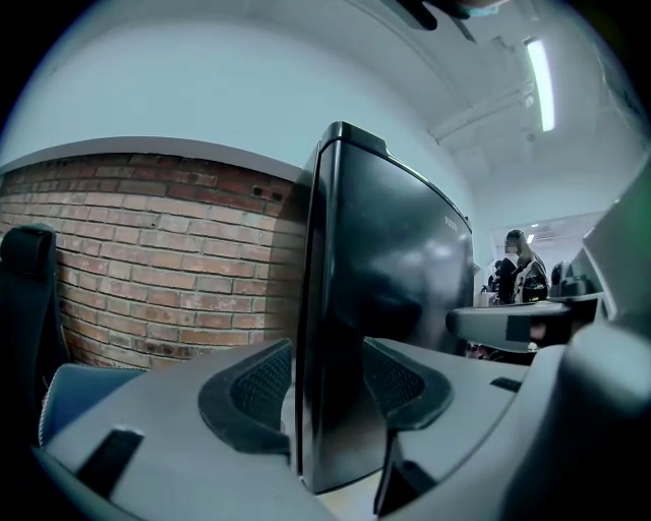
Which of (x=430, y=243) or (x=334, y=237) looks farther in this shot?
(x=430, y=243)

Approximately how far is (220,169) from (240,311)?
0.52m

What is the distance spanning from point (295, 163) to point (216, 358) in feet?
1.81

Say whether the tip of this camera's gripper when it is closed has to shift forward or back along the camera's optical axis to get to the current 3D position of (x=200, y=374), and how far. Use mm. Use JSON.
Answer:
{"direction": "back", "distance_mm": 67}

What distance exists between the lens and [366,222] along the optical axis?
11.6cm

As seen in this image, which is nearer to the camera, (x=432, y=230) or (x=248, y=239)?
(x=432, y=230)

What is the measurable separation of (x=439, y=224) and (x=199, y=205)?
25.26 inches

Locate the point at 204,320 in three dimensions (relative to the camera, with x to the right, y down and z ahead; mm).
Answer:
(-398, 187, 405)

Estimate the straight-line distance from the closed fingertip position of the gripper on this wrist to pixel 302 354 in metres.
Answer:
0.04

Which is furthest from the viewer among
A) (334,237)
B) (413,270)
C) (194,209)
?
(194,209)

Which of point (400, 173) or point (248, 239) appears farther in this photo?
point (248, 239)

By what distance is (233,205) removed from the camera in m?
0.48

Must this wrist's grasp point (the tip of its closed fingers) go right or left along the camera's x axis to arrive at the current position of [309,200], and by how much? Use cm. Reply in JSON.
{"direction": "left", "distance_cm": 2.4}

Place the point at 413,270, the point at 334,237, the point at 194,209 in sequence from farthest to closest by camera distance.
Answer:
the point at 194,209 → the point at 413,270 → the point at 334,237

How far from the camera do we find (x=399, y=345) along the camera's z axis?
0.08 meters

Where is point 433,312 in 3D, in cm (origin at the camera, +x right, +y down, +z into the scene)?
(11.3, 5.4, 14.0)

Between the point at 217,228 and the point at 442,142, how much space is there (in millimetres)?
2428

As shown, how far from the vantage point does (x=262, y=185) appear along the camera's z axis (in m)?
0.53

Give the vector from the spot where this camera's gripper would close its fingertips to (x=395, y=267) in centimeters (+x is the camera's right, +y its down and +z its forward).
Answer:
(4.9, -5.0, 1.3)

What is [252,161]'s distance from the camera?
1.392 feet

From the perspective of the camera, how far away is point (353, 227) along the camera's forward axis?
0.11 m

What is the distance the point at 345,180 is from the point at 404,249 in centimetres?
7.7

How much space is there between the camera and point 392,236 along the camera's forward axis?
123 millimetres

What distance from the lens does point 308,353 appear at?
0.11 meters

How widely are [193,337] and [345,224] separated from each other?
0.59m

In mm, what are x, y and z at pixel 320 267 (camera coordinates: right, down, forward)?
(-5, 3, 111)

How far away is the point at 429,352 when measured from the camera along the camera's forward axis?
2.45 inches
